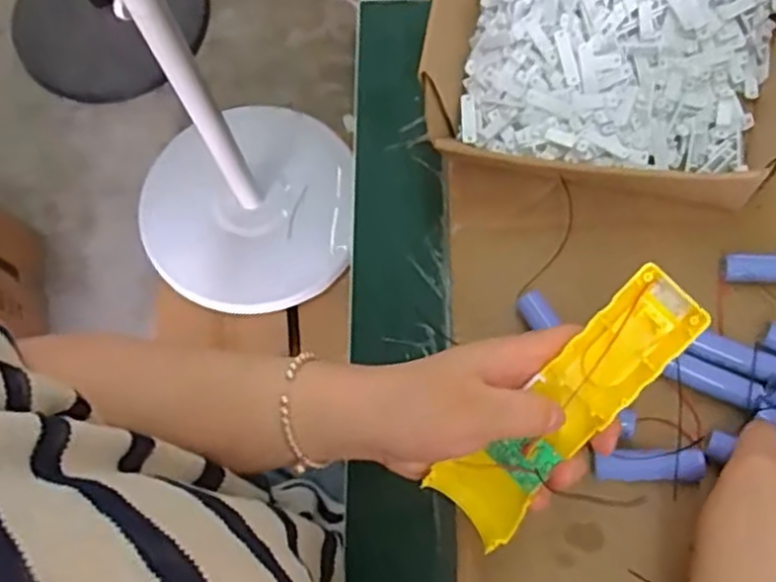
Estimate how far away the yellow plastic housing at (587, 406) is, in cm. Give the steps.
Endpoints: (462, 513), (689, 295)
Actual span ≈ 15.8 cm
Span in the image = √((689 - 462)² + (513 - 295)²) = 315 px
Focal length ≈ 710 px
Depth = focal length · actual span / span in the image = 710 · 15.8 / 315 = 35.6 cm
